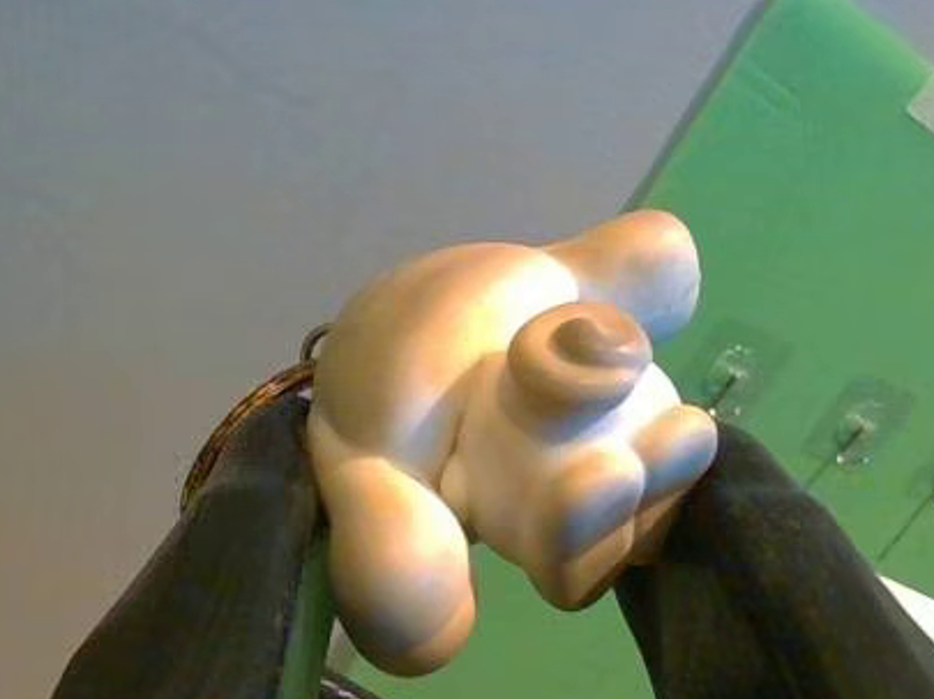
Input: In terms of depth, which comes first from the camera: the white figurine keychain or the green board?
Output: The white figurine keychain
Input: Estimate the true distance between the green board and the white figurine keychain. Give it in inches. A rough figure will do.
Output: 17 in
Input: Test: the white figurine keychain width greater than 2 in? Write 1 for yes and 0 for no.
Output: 0
